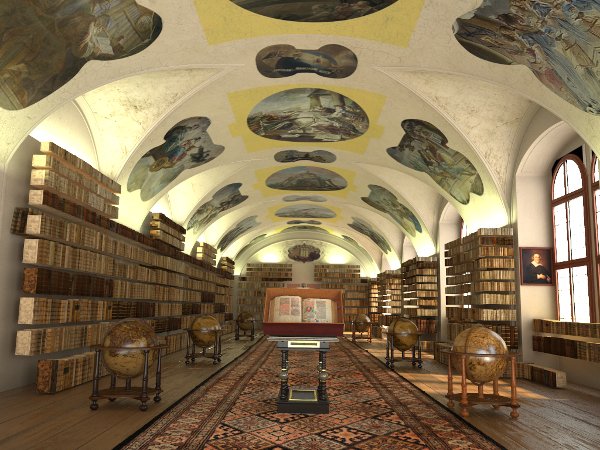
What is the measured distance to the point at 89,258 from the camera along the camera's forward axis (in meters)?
12.1

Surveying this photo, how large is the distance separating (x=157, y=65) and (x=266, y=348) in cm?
1258

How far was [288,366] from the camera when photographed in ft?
30.6

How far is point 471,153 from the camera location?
14.1m

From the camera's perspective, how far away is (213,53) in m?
11.5

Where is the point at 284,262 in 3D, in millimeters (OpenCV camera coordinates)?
(-1177, 2076, 39366)

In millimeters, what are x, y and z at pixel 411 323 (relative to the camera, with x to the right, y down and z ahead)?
(3243, 2566, 15092)

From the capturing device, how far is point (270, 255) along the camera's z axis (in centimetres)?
3947

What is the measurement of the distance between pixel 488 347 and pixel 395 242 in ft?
70.5

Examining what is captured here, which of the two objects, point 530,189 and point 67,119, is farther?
point 530,189

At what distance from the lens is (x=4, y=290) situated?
9.74 m

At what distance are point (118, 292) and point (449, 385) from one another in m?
8.98

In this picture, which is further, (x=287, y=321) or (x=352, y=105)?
(x=352, y=105)

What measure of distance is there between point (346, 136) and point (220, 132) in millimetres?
4269

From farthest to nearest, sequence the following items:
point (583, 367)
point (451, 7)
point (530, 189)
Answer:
1. point (530, 189)
2. point (583, 367)
3. point (451, 7)

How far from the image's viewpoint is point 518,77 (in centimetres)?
1013

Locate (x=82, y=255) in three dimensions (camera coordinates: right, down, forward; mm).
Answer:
(-4865, 456, 11641)

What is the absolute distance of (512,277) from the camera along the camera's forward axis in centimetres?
1353

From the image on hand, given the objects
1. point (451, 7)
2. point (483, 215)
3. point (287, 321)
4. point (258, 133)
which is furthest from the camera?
point (258, 133)

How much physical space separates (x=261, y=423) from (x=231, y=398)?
6.84ft

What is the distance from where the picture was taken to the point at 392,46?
36.8ft

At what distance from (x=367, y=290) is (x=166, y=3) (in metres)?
31.7

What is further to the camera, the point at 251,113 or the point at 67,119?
the point at 251,113
